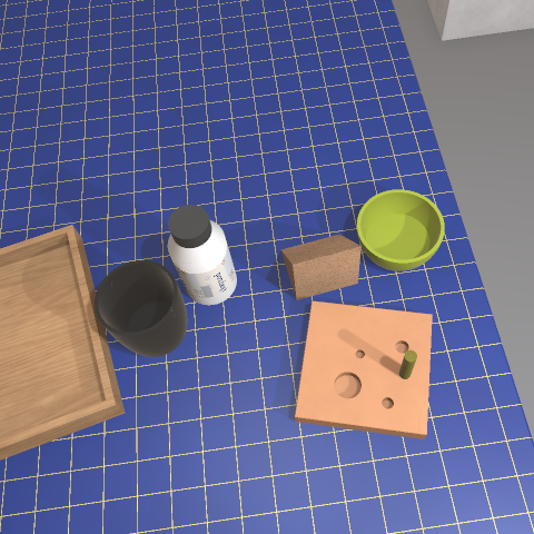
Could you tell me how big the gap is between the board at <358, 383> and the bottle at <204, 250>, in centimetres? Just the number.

7

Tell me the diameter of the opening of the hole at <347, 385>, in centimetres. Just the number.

2

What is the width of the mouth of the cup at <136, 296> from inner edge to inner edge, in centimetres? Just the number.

6

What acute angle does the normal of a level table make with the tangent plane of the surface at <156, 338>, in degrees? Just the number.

2

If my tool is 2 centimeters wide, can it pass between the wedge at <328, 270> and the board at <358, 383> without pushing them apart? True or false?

false

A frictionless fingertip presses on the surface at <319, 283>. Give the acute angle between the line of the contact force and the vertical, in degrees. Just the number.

90

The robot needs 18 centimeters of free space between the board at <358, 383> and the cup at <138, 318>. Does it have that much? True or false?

false

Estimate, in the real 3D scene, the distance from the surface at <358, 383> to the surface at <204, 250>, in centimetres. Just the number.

16

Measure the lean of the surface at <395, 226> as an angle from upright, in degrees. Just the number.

90

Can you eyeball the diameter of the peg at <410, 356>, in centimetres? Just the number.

1

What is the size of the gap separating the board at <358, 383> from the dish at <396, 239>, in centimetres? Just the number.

4

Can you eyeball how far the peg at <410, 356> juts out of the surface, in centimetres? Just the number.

4

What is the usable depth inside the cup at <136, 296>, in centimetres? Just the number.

6

